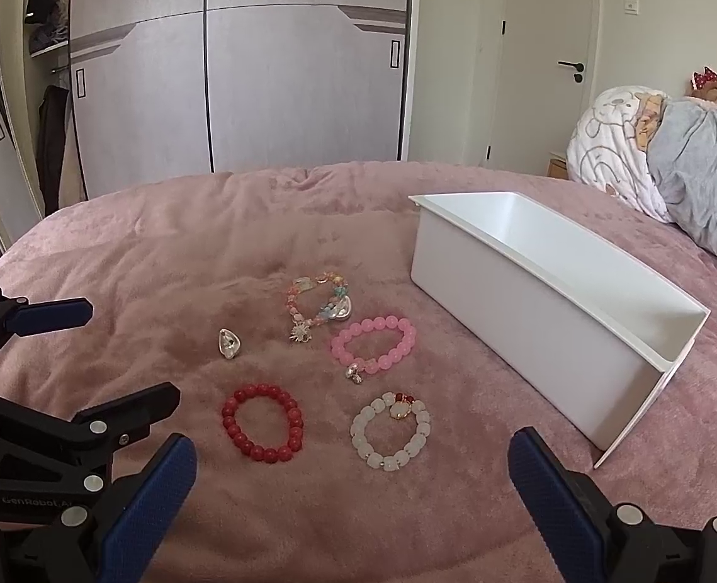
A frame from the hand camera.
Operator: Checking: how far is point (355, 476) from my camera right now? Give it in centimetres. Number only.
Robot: 23.3
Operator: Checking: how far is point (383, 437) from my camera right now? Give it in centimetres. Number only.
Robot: 26.3
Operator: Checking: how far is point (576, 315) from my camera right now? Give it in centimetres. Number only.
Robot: 24.9
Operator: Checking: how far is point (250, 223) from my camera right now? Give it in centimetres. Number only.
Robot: 52.1
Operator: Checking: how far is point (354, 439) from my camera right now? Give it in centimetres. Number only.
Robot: 26.0
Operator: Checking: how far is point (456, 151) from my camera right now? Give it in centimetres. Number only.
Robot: 261.4
